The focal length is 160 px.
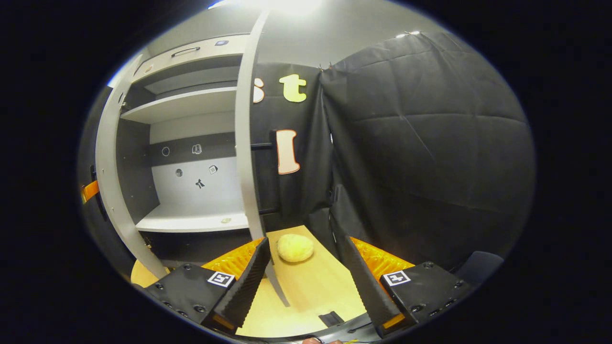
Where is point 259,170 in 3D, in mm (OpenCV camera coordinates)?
(-263, -35, 827)

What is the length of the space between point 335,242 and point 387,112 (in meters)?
1.007

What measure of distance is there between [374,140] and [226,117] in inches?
26.66

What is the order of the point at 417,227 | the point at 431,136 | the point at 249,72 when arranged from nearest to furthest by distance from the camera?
the point at 249,72
the point at 431,136
the point at 417,227

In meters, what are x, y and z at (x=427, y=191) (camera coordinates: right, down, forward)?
(0.471, 0.069, 0.465)

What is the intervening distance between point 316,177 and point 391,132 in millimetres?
571

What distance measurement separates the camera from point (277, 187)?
891 millimetres

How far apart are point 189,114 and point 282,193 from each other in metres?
0.711

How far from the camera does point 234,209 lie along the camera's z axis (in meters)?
0.596

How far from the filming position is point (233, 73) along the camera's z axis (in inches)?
19.32

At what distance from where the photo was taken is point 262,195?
0.855 metres

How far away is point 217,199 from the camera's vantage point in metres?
0.563

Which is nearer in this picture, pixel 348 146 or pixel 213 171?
pixel 213 171

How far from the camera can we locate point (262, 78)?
745 millimetres

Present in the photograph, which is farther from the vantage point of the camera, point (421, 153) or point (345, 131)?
point (345, 131)

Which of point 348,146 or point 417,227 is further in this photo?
point 348,146

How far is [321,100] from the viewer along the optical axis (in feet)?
3.090

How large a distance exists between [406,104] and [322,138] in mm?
599

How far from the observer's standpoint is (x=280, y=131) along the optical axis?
84.8 cm

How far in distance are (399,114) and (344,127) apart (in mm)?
366

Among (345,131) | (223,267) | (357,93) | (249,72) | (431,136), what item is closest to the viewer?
(223,267)

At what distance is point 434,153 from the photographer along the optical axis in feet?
1.336

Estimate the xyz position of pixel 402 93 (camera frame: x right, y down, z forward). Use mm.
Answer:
(394, -387, 456)
